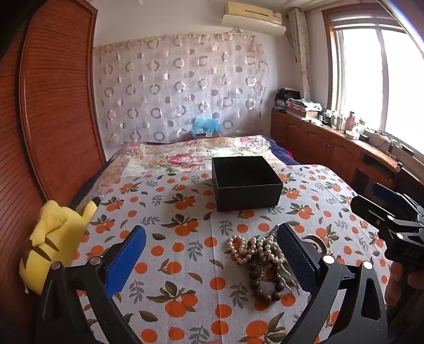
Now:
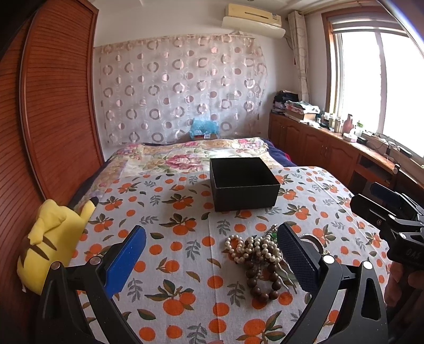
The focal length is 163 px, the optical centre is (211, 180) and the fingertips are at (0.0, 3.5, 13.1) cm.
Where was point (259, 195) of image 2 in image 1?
[262, 194]
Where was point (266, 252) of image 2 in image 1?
[269, 253]
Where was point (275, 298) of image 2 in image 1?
[278, 299]
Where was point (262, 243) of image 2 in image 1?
[265, 244]
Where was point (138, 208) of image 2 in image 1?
[139, 208]
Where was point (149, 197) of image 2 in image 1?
[151, 197]
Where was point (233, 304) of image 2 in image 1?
[236, 305]
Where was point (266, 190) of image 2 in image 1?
[269, 190]
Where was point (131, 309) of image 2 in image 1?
[132, 310]
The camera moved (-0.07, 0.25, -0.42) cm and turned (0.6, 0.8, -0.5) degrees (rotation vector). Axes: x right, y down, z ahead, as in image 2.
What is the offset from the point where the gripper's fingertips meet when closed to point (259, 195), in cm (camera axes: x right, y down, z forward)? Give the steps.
In image 1: (262, 194)
Lens distortion: small
With the camera's turn undone = (262, 194) rotated by (-0.6, -0.8, 0.5) degrees = (259, 196)
Parallax in y = 196 - 195 = 1 px, too small to triangulate
Depth by eye ≈ 29.8 cm
Right of the camera ≈ 9.1 cm
Down from the camera ≈ 2.9 cm
From the fingertips = (right, down, depth) - fingertips = (9.1, 2.9, 29.8) - (0.0, 3.5, 13.1) = (9.1, -0.6, 16.7) cm
Between the fingers? no
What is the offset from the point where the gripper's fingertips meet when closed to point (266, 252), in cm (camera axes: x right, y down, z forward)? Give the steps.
In image 1: (269, 253)
Lens distortion: too large to triangulate
Depth by eye ≈ 20.1 cm
Right of the camera ≈ 7.6 cm
Down from the camera ≈ 10.1 cm
From the fingertips = (right, down, depth) - fingertips = (7.6, 10.1, 20.1) - (0.0, 3.5, 13.1) = (7.6, 6.6, 7.0) cm
Between the fingers? no
